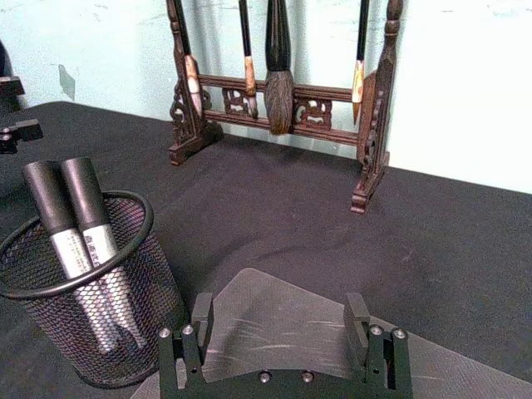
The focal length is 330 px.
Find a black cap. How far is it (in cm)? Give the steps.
Pixel: (43, 178)
Edges: (38, 162), (61, 230)
Apparent span = sqrt((61 - 38)^2 + (230 - 162)^2) = 72 px
Actual span: about 4.3 cm
Depth = focal length * actual span / apparent span = 330 * 4.3 / 72 = 19.7 cm
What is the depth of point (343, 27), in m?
0.341
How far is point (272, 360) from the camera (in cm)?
21.2
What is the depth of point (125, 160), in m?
0.471
